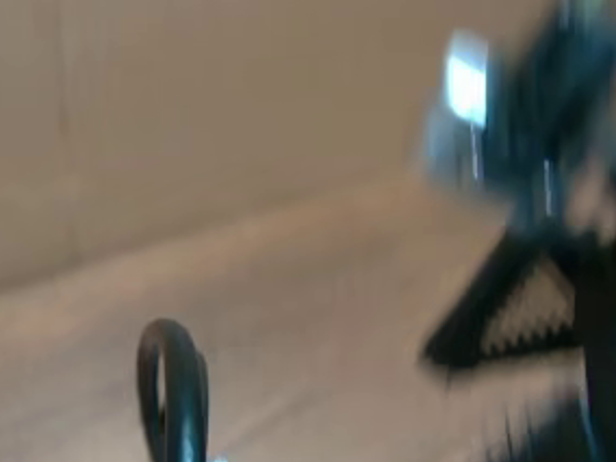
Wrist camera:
(1) Is point (586, 150) out past 0.3 meters from the camera?
Solution: No.
(2) Which one is closer up, point (44, 24) or point (274, 44)?
Solution: Point (44, 24).
(3) What's the camera's distance to point (107, 358)?
Solution: About 0.676 meters.
(4) Find the distance between point (68, 181) and the camera.
Solution: About 0.687 meters.
